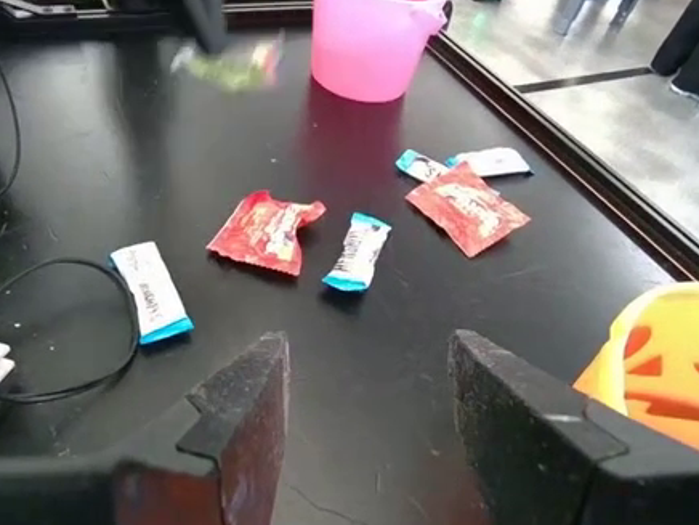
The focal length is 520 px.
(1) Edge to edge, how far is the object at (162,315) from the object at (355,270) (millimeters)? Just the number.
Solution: 98
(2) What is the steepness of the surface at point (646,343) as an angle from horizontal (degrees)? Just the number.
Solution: 84
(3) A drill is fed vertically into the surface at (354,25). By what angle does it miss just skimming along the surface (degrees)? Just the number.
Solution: 10
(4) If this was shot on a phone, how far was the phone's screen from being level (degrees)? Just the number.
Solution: 44
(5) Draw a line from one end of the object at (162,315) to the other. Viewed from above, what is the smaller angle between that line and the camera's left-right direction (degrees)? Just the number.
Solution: 58
